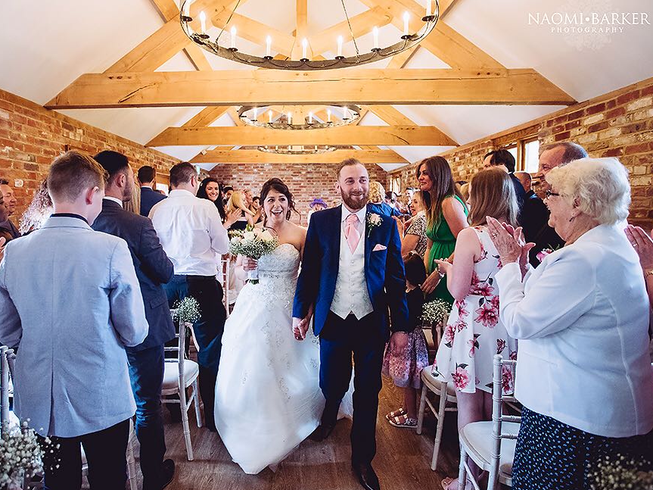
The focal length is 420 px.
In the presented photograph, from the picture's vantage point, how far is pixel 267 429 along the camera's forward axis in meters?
2.44

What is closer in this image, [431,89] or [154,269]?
[154,269]

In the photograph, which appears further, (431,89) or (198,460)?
(431,89)

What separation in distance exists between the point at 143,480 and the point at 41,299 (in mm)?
1452

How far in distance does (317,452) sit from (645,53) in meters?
3.99

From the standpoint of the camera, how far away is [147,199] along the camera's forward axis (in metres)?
4.43

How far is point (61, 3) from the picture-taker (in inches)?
136

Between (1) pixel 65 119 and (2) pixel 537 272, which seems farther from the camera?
(1) pixel 65 119

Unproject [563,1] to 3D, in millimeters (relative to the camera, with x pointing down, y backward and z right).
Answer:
(-2049, -3613, 1977)

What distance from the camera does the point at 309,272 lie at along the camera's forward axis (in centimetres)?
240

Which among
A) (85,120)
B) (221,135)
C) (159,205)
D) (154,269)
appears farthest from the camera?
(221,135)

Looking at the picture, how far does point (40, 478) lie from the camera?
6.51 feet

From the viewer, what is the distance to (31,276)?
1351mm

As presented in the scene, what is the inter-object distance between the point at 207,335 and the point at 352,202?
1422 mm

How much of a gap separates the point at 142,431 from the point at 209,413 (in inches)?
31.4

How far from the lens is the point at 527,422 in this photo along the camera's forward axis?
149 centimetres

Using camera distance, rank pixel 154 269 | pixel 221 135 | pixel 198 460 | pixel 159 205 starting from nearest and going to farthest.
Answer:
pixel 154 269, pixel 198 460, pixel 159 205, pixel 221 135

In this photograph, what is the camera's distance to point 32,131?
14.2 feet

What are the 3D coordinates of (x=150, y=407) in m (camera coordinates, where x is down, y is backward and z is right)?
(0.86, -2.16, -0.93)

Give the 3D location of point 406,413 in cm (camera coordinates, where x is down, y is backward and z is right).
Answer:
(126, -320, 59)

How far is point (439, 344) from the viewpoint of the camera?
2452 mm

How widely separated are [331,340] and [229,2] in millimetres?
4529

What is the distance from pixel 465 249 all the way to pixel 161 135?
7.50m
